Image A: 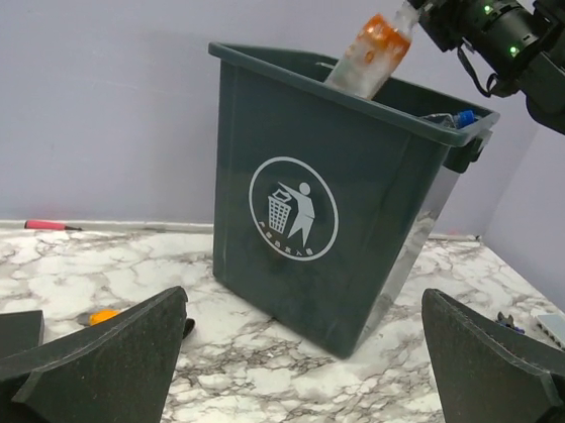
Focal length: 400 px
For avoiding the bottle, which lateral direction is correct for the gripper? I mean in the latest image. left
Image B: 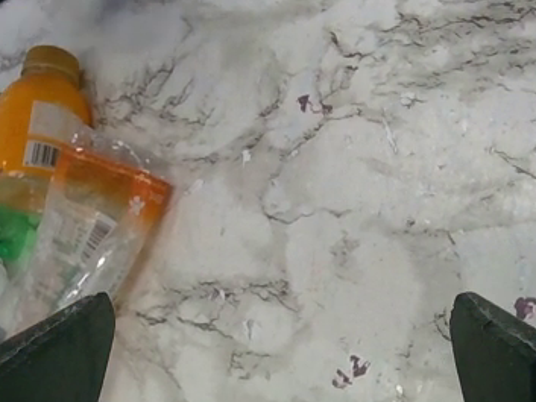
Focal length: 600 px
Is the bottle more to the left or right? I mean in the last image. left
